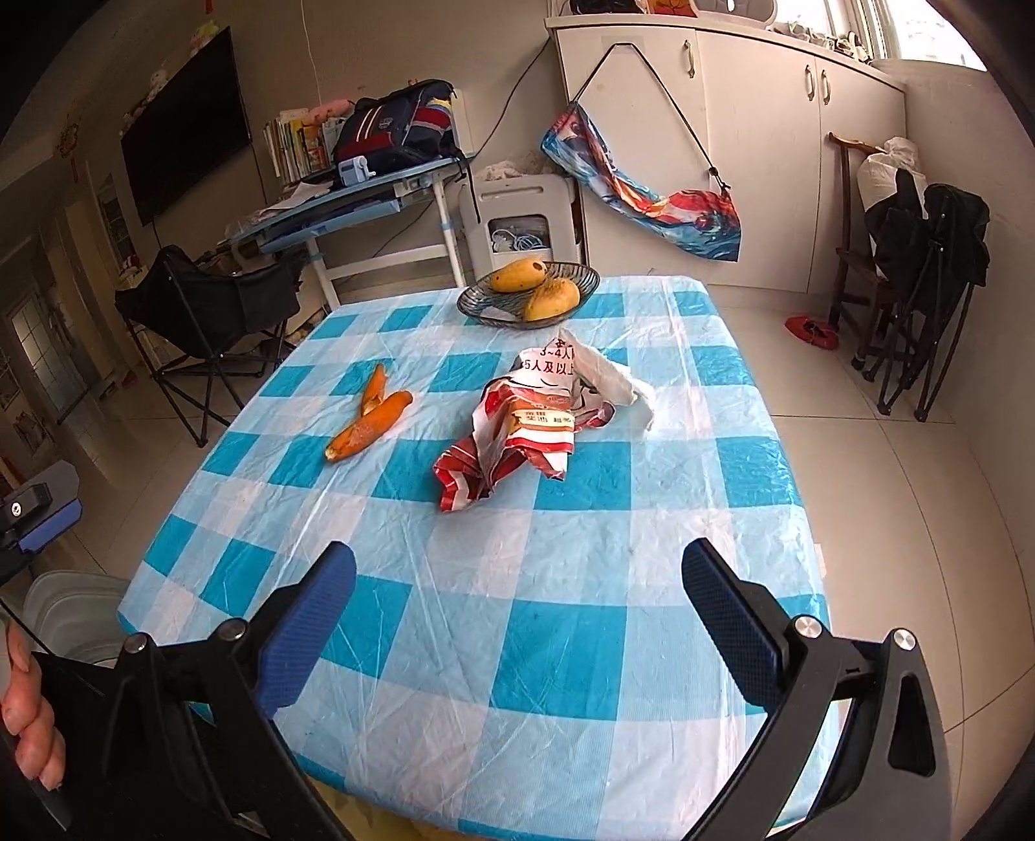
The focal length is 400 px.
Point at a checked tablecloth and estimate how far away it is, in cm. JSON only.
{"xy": [583, 622], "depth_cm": 16.4}
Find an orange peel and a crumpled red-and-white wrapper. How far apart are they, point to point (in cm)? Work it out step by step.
Orange peel: at (369, 421), depth ≈ 27.9 cm
Crumpled red-and-white wrapper: at (528, 424), depth ≈ 19.9 cm
Gap in the image plane ≈ 11.4 cm
Depth gap = 27.9 - 19.9 = 8.0 cm
Distance = sqrt(gap in the image plane^2 + depth gap^2) = sqrt(11.4^2 + 8.0^2) = 13.9 cm
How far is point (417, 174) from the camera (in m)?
0.892
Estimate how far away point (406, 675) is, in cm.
15.5
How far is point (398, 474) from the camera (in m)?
0.258
